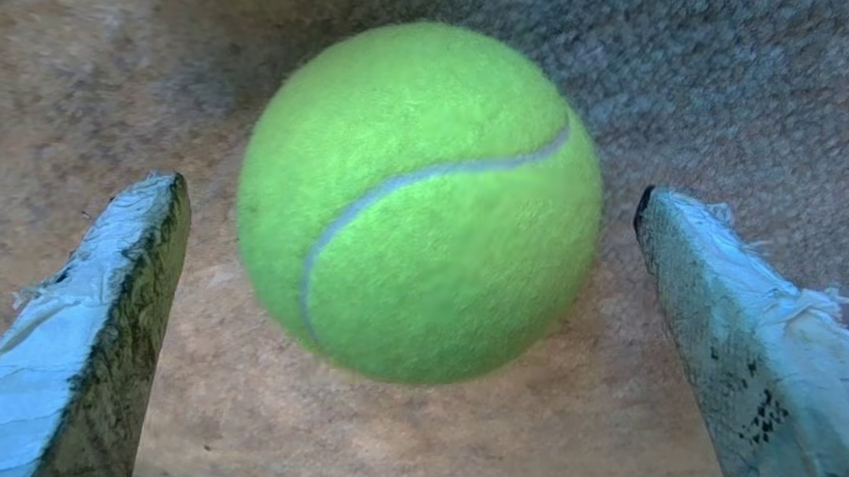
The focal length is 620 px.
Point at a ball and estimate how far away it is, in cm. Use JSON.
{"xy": [418, 204], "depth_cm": 9.1}
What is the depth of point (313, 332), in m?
0.109
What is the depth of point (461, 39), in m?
0.100
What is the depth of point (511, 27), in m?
0.126
